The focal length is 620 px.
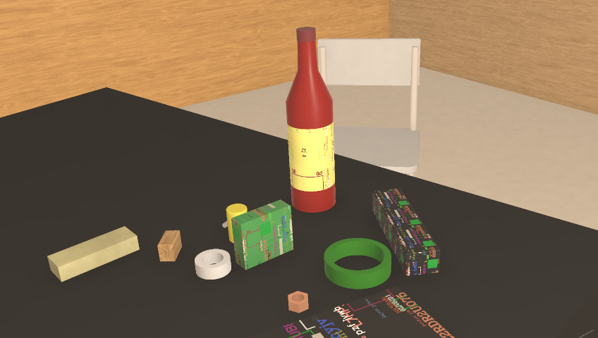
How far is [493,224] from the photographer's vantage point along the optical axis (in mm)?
976

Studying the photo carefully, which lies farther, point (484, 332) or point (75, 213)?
point (75, 213)

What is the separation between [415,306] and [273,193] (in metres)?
0.409

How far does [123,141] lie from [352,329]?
2.722 ft

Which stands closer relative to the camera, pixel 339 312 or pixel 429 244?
pixel 339 312

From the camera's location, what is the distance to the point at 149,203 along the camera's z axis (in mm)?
1100

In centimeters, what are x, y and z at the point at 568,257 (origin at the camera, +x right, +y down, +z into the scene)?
(38.5, 12.6, 88.1)

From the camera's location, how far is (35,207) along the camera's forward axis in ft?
3.640

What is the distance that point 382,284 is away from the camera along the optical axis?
33.19 inches

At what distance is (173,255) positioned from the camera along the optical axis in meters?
0.916

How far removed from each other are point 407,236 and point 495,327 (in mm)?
185

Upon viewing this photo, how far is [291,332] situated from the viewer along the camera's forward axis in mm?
743

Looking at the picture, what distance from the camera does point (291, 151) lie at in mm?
1014

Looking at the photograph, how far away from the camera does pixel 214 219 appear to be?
103.6 centimetres

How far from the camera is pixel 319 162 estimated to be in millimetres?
1004

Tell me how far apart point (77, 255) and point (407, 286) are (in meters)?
0.476

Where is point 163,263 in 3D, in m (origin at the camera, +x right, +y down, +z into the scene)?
(-0.202, 0.141, 0.919)

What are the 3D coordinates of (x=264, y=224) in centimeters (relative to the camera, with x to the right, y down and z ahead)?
(-4.9, 8.0, 88.6)

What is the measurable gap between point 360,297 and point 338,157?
0.470m

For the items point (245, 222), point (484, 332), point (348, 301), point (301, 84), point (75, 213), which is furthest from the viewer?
point (75, 213)

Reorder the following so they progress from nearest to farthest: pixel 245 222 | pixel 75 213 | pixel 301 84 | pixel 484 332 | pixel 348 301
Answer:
pixel 484 332
pixel 348 301
pixel 245 222
pixel 301 84
pixel 75 213

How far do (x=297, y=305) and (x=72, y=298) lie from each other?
31.5 centimetres
